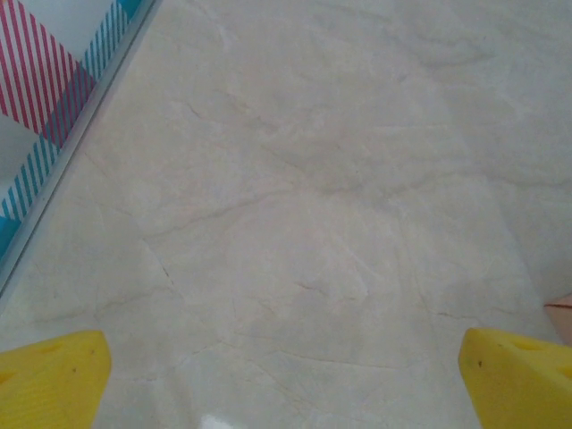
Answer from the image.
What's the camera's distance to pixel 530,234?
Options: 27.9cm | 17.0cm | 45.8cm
27.9cm
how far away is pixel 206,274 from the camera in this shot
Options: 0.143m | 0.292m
0.292m
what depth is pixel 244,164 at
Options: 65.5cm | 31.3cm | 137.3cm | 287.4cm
31.3cm
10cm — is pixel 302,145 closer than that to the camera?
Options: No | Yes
No
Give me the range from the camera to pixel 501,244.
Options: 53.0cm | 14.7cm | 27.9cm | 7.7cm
27.9cm
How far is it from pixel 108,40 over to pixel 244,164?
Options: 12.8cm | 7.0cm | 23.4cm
23.4cm
